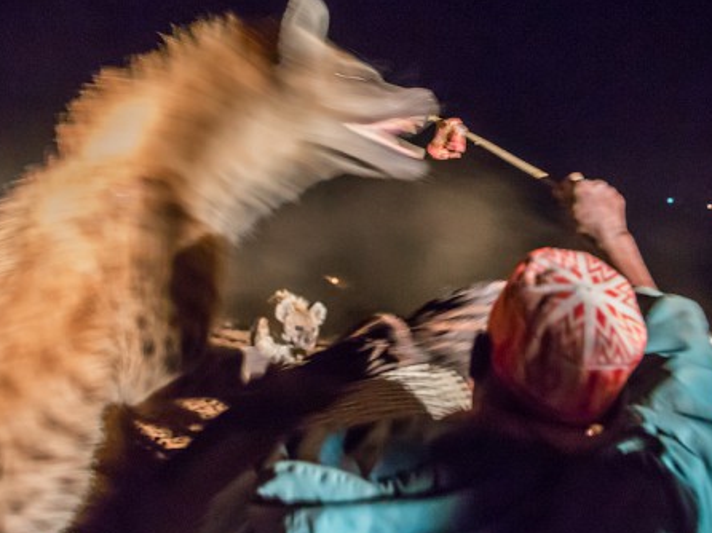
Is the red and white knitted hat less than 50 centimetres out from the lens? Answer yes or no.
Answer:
No.
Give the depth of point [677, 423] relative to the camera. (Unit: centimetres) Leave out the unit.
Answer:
75.2
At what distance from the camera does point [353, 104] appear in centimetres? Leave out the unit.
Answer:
98.3
